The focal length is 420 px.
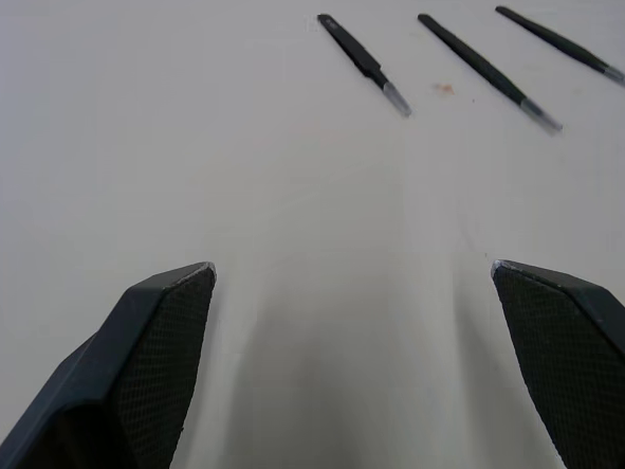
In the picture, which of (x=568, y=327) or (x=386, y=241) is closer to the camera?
(x=568, y=327)

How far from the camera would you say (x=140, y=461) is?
0.063m

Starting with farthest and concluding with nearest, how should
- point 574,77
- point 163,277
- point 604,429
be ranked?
point 574,77, point 163,277, point 604,429

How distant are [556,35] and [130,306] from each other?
253 millimetres

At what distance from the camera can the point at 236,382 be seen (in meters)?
0.104

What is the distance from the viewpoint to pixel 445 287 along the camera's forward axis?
12.3 centimetres

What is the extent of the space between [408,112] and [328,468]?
141 mm

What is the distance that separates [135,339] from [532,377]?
75 mm

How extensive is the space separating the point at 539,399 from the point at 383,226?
69mm

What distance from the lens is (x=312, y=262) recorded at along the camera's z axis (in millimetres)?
127

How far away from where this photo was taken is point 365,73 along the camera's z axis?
0.194 meters

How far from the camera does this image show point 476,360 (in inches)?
4.28

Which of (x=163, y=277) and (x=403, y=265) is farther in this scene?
(x=403, y=265)

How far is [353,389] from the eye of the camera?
10.4 cm

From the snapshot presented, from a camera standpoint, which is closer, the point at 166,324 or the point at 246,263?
the point at 166,324

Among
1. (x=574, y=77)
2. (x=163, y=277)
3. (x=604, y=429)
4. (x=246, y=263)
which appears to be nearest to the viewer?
(x=604, y=429)

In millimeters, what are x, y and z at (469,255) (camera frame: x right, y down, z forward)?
(49, 7, 130)

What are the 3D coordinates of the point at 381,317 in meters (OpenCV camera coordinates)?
(0.019, 0.023, 0.117)

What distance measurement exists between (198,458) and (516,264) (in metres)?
0.084

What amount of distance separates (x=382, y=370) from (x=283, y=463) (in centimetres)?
3.3

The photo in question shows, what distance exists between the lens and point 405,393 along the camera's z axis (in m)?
0.104

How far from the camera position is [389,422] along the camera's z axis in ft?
0.325

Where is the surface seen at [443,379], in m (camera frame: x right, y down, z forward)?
(0.034, 0.037, 0.106)
